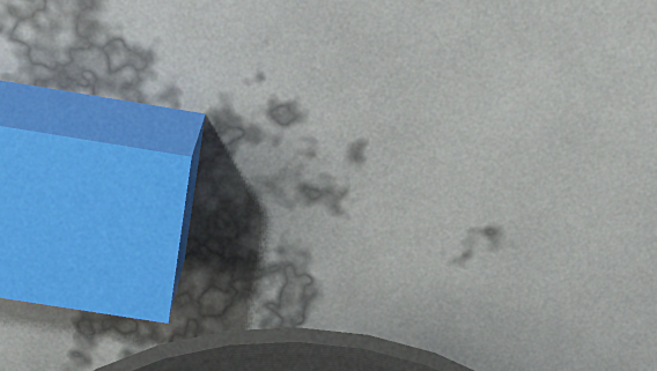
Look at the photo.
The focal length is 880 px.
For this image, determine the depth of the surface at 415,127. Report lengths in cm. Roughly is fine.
17 centimetres.
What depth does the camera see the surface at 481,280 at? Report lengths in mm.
184 millimetres.
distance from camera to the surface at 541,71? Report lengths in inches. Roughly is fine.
7 inches.
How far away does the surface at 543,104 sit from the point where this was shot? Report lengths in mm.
172 millimetres.
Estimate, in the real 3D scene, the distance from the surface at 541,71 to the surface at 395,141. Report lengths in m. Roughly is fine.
0.03 metres.
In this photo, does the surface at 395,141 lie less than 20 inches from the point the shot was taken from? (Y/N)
Y.
